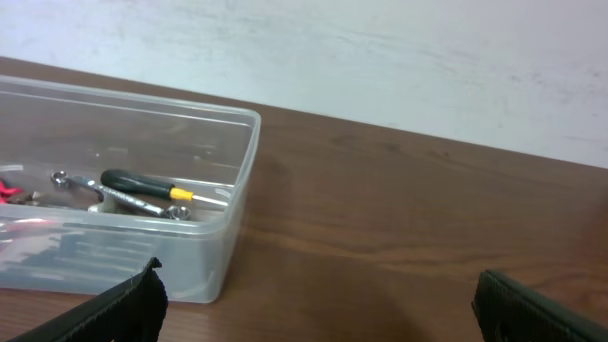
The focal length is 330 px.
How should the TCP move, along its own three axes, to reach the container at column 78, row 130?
left by 27.4 centimeters; down by 3.1 centimeters; forward by 28.2 centimeters

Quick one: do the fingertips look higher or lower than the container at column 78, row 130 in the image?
lower

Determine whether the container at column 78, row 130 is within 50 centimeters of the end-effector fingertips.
yes

